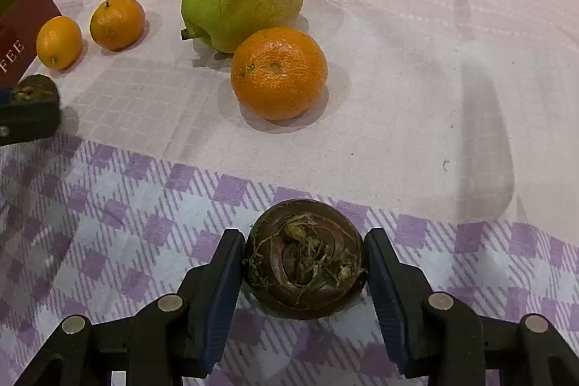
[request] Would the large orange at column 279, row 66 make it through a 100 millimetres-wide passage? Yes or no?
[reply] Yes
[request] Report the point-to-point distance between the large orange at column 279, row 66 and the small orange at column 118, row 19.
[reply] Best guess: 124 millimetres.
